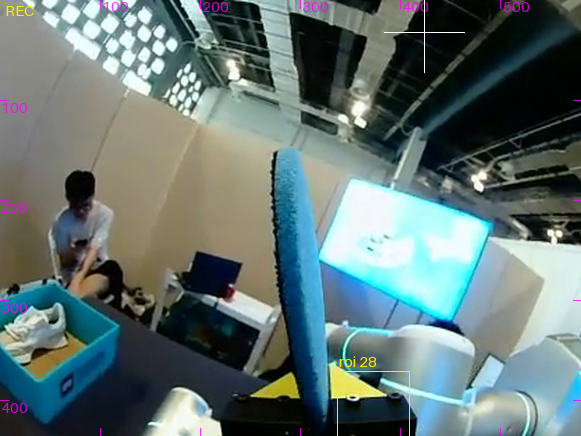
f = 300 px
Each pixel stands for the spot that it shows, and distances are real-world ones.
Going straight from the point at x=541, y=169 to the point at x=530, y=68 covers 2.83 m.
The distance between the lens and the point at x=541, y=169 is 4.42 m.
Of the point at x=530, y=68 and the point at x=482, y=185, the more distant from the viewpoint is the point at x=482, y=185.
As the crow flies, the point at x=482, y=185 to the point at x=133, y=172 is 7.21 m.
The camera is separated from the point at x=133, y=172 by 2.36 m.
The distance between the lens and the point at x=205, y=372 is 0.91 m.
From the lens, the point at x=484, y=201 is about 6.64 m away.
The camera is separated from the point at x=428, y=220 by 1.65 m.
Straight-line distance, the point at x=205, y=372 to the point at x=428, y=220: 1.47 m.
